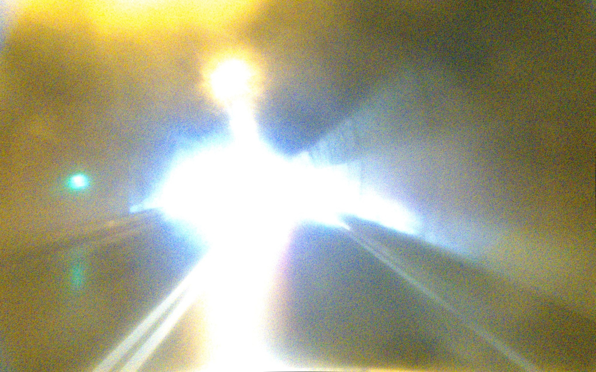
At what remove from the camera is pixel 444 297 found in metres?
6.99

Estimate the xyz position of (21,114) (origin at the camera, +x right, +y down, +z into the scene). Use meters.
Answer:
(-6.90, -1.59, 12.29)

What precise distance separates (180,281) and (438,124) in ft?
24.7

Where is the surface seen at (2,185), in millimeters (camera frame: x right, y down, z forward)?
(-7133, 65, 11878)

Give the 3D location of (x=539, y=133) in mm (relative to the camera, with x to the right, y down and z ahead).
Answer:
(3549, -714, 7506)

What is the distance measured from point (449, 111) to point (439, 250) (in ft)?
9.77

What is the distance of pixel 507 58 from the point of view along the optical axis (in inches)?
328

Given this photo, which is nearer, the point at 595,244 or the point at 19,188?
the point at 595,244

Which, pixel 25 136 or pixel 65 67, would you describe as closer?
pixel 25 136

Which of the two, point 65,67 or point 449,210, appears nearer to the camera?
point 449,210

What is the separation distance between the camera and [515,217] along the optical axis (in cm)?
814

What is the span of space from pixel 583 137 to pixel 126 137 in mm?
18623

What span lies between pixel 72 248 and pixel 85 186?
595 centimetres

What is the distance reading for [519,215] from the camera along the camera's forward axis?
809 cm

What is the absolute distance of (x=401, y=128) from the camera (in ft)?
51.5

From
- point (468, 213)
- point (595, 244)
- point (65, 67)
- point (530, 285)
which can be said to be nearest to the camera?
point (595, 244)

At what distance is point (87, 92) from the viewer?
15.8 m

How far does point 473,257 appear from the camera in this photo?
9519mm

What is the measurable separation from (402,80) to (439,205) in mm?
3831

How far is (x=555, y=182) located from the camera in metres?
7.07

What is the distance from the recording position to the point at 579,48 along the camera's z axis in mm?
6437

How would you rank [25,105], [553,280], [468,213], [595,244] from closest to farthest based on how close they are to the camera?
1. [595,244]
2. [553,280]
3. [468,213]
4. [25,105]

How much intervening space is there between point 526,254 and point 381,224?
10114 mm
